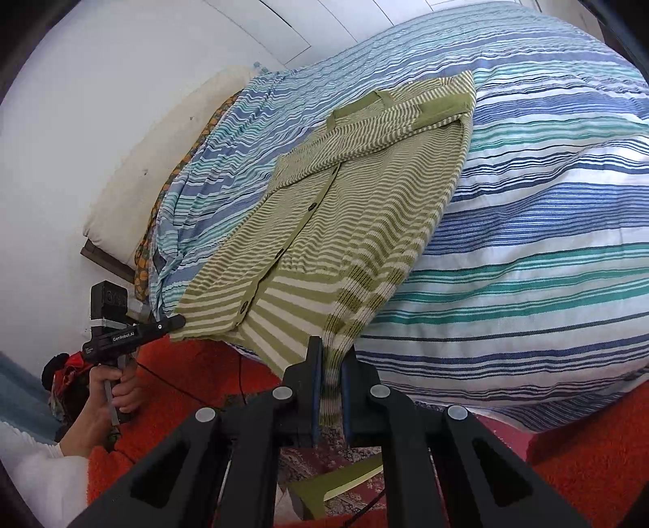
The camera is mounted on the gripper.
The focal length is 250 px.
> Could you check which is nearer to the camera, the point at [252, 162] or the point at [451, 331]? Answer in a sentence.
Between the point at [252, 162] and the point at [451, 331], the one more in the foreground is the point at [451, 331].
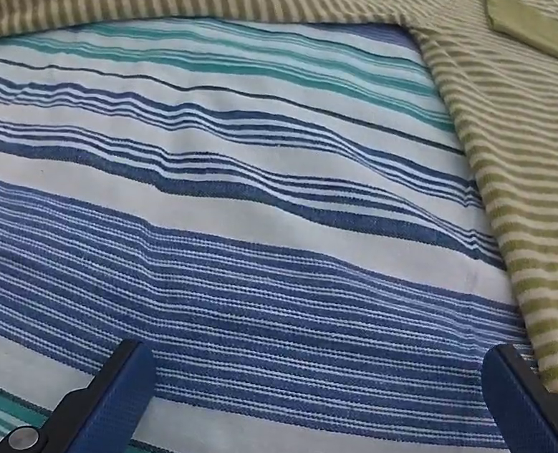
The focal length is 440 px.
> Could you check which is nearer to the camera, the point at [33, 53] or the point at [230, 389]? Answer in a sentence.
Between the point at [33, 53] and the point at [230, 389], the one more in the foreground is the point at [230, 389].
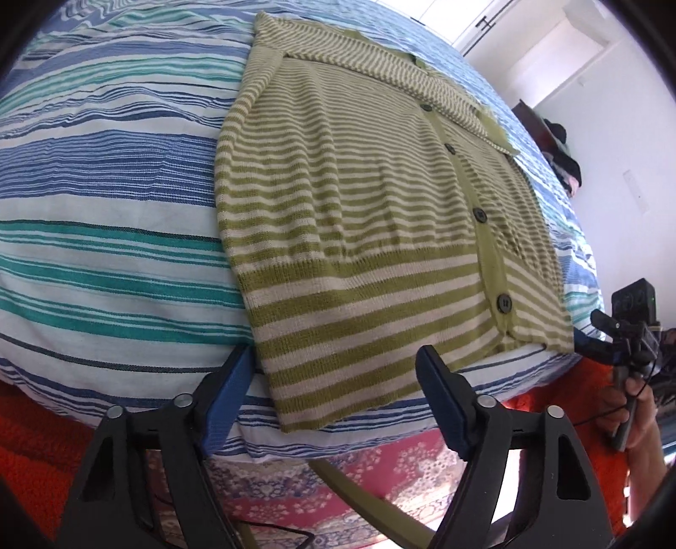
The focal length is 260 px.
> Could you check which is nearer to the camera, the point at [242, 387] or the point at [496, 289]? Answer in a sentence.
Between the point at [242, 387] and the point at [496, 289], the one more in the foreground is the point at [242, 387].
